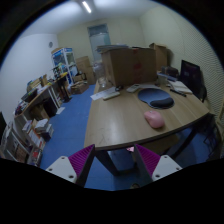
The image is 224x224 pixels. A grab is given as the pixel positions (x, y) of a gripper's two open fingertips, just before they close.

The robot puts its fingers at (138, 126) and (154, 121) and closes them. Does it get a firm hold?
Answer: No

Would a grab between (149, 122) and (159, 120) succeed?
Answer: No

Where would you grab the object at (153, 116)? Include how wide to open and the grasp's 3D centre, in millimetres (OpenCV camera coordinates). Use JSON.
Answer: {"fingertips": [[150, 128], [165, 123]], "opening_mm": 79, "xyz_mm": [187, 57, 319]}

